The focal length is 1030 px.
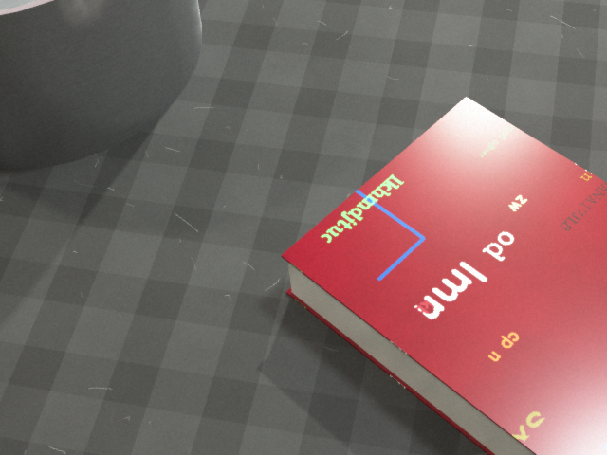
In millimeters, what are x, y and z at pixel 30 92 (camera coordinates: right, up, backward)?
(-118, 59, -450)

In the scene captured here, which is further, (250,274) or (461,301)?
(250,274)

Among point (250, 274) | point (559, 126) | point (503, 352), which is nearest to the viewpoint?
point (503, 352)

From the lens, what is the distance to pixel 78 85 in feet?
1.498

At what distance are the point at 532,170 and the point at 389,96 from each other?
97 mm

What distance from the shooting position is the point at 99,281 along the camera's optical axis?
0.449 metres

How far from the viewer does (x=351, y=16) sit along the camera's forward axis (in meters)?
0.540

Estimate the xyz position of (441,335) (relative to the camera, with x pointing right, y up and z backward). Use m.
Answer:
(0.052, -0.041, -0.390)

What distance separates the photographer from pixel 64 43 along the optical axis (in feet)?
1.429

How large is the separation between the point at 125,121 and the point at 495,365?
8.43 inches

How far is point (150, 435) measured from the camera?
0.403m

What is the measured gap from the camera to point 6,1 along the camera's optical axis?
55.8cm

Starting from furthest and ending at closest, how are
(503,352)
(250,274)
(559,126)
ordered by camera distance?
(559,126) > (250,274) > (503,352)

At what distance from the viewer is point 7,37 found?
0.423 meters

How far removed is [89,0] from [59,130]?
7.1 cm

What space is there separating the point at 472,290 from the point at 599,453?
0.078 metres

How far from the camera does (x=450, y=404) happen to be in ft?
1.281

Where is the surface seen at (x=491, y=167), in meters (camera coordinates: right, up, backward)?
(0.080, 0.026, -0.438)

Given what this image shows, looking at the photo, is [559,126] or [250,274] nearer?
[250,274]

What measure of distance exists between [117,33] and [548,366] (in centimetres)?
22.9

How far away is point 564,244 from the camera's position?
41.2 centimetres
